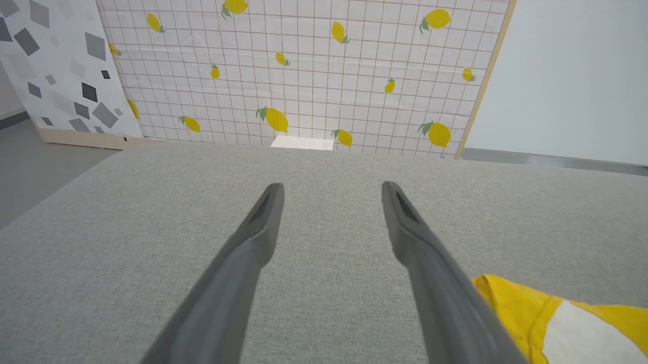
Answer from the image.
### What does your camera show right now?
My two gripper fingers reach out over a grey textured surface, with a lemon-patterned panel at the back and a yellow and white cloth at the lower right.

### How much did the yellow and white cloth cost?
I can't tell its price from the photo.

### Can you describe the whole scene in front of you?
A wide grey surface with a fabric-like texture fills most of the view, and my two dark gripper fingers extend over it from the bottom. Along the back stands a white panel with grid lines and yellow lemons, next to a white panel with grey and black squares on the left and a plain pale panel on the right. A piece of yellow and white cloth lies in the lower right corner.

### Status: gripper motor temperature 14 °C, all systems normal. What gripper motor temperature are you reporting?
14 °C.

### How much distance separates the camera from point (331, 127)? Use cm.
90.2

